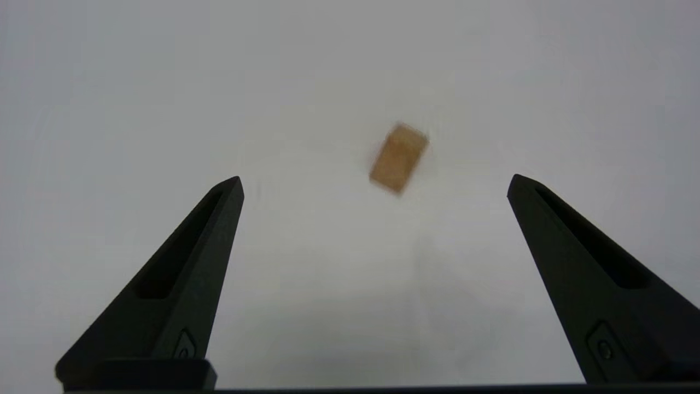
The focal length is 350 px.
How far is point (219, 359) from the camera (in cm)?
22.0
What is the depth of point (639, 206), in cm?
24.3
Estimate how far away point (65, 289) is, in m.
0.227
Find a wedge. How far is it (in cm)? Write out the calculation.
Pixel: (398, 158)
Edges: (383, 187), (413, 128)
Apparent span = √((413 − 383)² + (187 − 128)²) = 66 px
True span ≈ 4.7 cm
Distance from the camera = focal length × true span / apparent span = 350 × 4.7 / 66 = 24.9 cm
